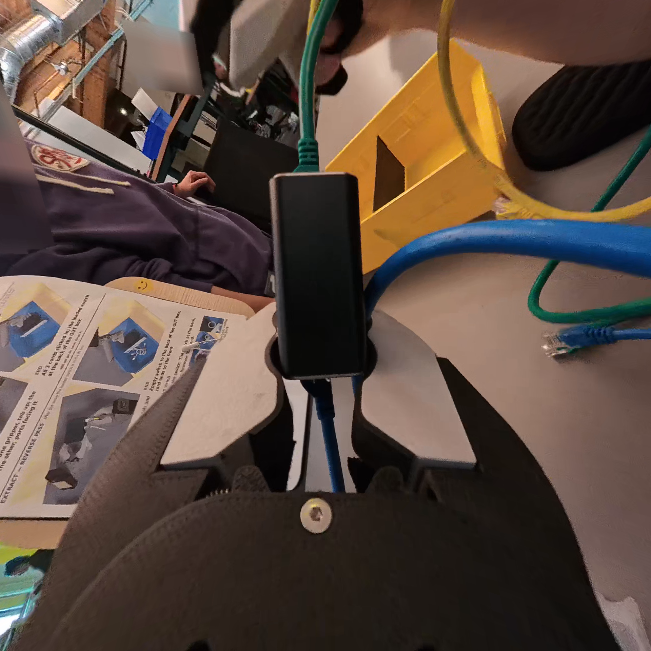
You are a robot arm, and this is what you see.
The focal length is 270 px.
Prompt: distance from camera to the surface at (348, 381)?
Response: Roughly 42 cm

Prompt: How far is the surface at (262, 426) from where the picture was taken?
Response: Roughly 7 cm

Prompt: What's the depth to the surface at (387, 192)?
Response: Roughly 42 cm

Prompt: Which is the closer of the two, the surface at (166, 326) or the surface at (569, 365)?
Response: The surface at (569, 365)

Prompt: Which is nearer in depth, the surface at (4, 468) or the surface at (266, 288)?
Response: The surface at (4, 468)

Prompt: What's the 3D distance the surface at (4, 468) to the surface at (387, 192)?
Response: Roughly 58 cm

Prompt: how far is the surface at (348, 381) from the surface at (569, 365) in real life
Response: Roughly 26 cm

